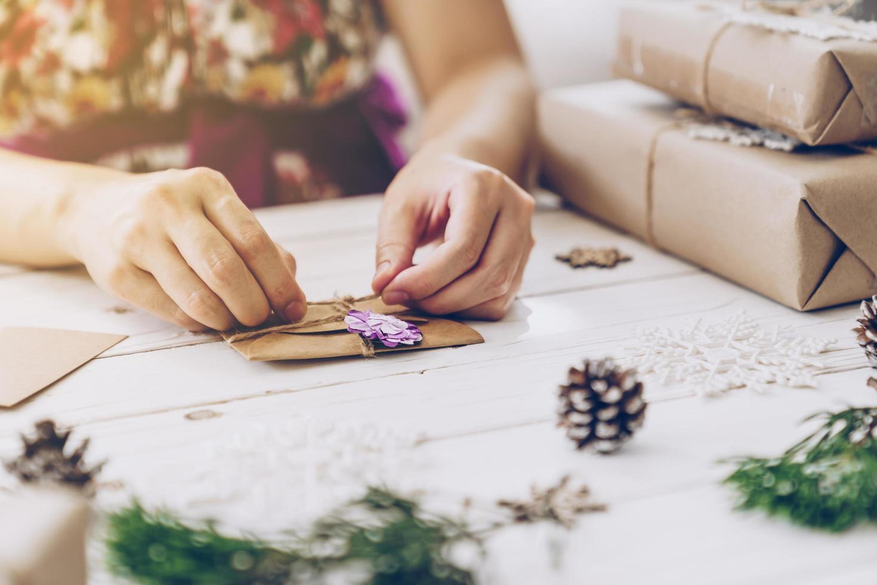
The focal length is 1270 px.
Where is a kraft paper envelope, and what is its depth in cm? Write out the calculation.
Location: (336, 334)
Edges: (225, 339), (473, 329)
Size in pixels = √((473 − 225)² + (339 − 329)²) = 248 px
Real size ≈ 12.4 cm
Depth = focal length × real size ÷ size in pixels = 1270 × 12.4 ÷ 248 = 63.5 cm
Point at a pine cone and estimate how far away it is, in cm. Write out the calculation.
Location: (601, 405)
Edges: (593, 448), (610, 360)
Size in pixels = √((610 − 593)² + (448 − 360)²) = 90 px
Real size ≈ 3.8 cm
Depth = focal length × real size ÷ size in pixels = 1270 × 3.8 ÷ 90 = 53.6 cm
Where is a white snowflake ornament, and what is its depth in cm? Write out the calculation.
Location: (726, 356)
Edges: (628, 358), (835, 342)
Size in pixels = √((835 − 628)² + (358 − 342)²) = 208 px
Real size ≈ 10.1 cm
Depth = focal length × real size ÷ size in pixels = 1270 × 10.1 ÷ 208 = 61.7 cm
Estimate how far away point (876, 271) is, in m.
0.666
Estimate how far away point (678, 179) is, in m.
0.746
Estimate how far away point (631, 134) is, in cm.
78.9
